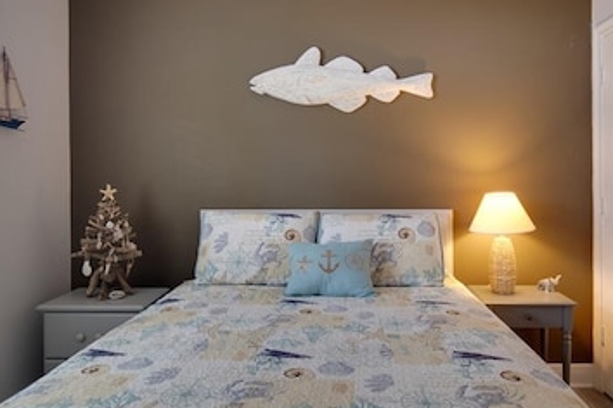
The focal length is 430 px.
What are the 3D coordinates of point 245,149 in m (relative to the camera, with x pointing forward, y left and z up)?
(2.69, 0.37, 0.34)

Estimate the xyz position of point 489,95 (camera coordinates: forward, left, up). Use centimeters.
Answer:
(250, -111, 66)

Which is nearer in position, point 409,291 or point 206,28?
point 409,291

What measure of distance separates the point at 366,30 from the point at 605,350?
231 cm

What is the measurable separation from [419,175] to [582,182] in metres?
0.97

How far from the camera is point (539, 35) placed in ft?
8.02

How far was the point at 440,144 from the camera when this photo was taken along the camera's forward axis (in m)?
2.55

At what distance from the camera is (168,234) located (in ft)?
9.09

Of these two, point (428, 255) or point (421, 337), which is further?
point (428, 255)

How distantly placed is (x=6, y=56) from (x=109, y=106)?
0.60 meters

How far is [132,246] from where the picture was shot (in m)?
2.48

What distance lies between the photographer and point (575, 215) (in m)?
2.49

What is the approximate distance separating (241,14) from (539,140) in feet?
6.49

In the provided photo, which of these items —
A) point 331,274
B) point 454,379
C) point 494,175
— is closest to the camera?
point 454,379

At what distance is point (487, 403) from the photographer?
1048 mm

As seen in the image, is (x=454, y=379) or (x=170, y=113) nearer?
(x=454, y=379)

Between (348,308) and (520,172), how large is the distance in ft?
4.69

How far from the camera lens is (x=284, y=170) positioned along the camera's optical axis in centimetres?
267

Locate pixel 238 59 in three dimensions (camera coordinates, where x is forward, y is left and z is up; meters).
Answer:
(2.66, 0.41, 0.90)

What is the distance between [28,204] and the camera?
96.9 inches

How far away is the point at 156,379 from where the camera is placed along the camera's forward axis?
49.3 inches

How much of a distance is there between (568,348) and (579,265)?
0.59 meters

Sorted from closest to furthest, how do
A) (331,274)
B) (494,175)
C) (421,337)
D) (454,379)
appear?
(454,379)
(421,337)
(331,274)
(494,175)
